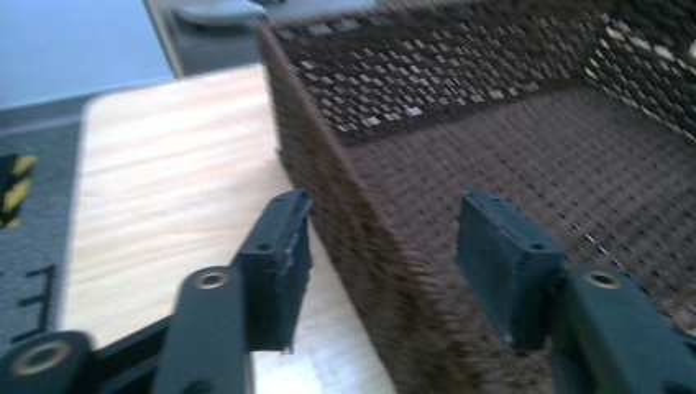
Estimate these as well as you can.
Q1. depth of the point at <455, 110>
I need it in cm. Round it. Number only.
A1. 37

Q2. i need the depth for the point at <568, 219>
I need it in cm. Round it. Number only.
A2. 29

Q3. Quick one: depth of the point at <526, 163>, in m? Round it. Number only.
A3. 0.33

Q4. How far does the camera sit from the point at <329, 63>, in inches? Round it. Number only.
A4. 11

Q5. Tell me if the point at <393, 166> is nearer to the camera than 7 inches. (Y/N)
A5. N

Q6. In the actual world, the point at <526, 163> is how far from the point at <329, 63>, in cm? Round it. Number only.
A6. 20

